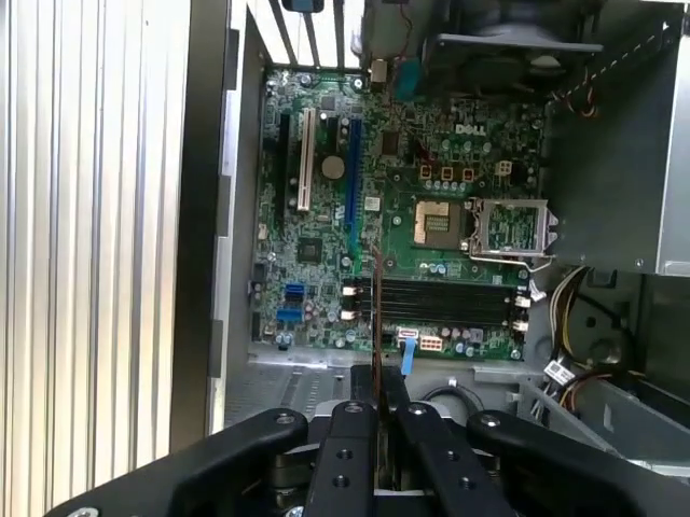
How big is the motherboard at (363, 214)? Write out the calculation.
Real size ~ 24.7 cm
Edges: (258, 208), (548, 226)
Size in pixels = sqrt((548 - 258)**2 + (226 - 208)**2) = 291 px
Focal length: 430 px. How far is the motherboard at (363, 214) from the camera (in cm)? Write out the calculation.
Depth = focal length * real size / size in pixels = 430 * 24.7 / 291 = 36.5 cm
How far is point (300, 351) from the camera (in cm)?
39.6
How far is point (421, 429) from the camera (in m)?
0.11
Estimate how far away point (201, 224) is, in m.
0.22
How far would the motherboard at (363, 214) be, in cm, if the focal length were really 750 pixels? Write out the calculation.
Depth = focal length * real size / size in pixels = 750 * 24.7 / 291 = 63.7 cm
